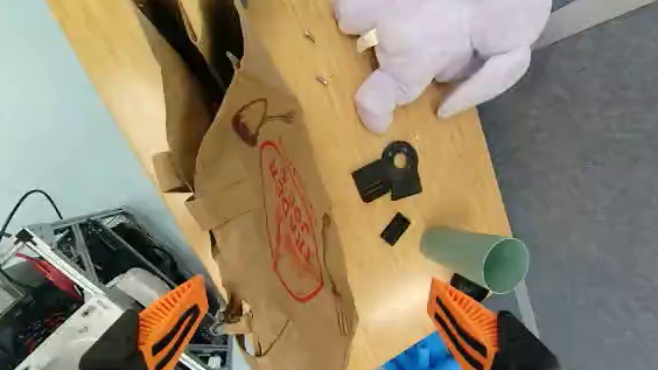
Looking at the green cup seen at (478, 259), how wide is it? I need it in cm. 7.6 centimetres
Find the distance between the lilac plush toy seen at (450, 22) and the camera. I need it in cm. 38.0 centimetres
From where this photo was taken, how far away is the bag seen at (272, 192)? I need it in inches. 11.5 inches
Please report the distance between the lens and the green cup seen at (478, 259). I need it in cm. 41.8 centimetres
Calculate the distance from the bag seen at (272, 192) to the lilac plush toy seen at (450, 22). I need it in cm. 34.9 centimetres
